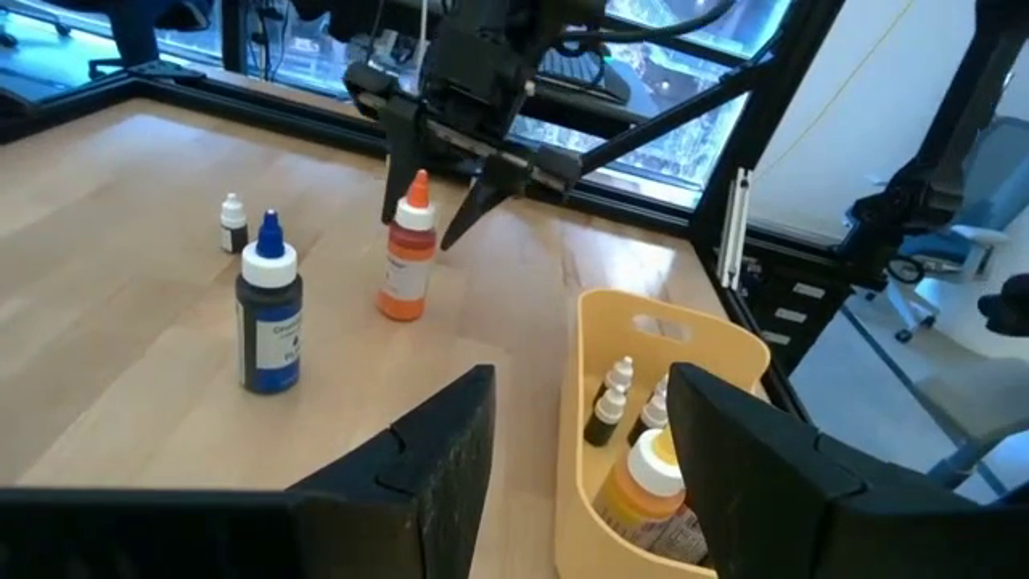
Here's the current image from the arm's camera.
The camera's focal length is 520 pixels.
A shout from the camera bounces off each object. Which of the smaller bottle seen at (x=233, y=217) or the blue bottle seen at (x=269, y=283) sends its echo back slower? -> the smaller bottle
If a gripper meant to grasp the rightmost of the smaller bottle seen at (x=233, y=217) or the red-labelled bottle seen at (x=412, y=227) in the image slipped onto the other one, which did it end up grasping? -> the smaller bottle
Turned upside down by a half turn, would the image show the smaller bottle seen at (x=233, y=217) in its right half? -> yes
